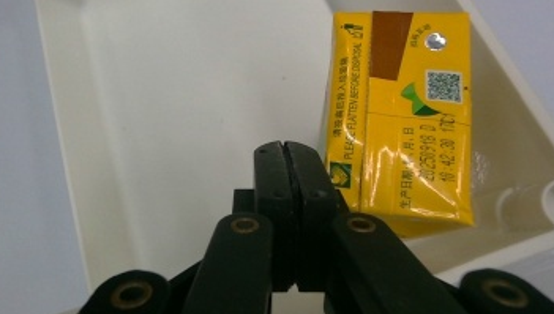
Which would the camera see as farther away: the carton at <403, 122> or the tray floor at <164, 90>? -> the tray floor
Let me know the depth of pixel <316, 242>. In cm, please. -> approx. 7.8 centimetres
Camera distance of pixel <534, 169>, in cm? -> approx. 12.7 centimetres
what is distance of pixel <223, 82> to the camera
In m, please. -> approx. 0.224 metres
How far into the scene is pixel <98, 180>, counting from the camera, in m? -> approx. 0.201 metres
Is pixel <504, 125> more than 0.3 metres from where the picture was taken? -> no
